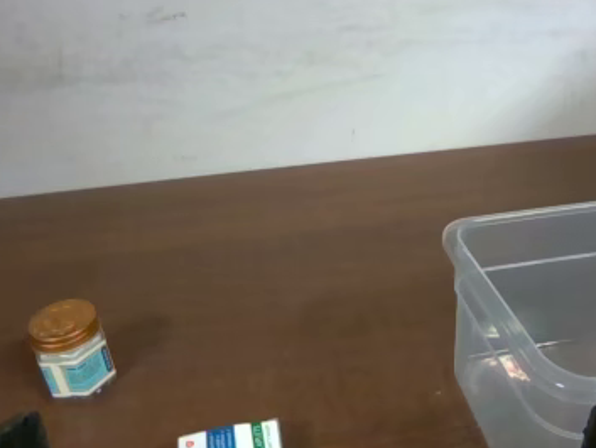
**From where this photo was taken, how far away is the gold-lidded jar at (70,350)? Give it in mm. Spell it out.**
Three hundred fourteen millimetres

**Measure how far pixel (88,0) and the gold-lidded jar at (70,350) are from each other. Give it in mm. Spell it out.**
Three hundred fifty-two millimetres

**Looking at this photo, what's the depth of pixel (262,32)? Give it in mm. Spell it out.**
Five hundred fifty-two millimetres

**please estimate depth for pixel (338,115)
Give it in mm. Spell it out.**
Six hundred three millimetres

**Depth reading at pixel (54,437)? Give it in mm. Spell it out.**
Three hundred twelve millimetres

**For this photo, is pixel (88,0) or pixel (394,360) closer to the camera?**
Pixel (394,360)

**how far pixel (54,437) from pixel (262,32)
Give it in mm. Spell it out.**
Four hundred six millimetres

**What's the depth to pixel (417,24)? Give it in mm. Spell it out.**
Five hundred sixty-seven millimetres

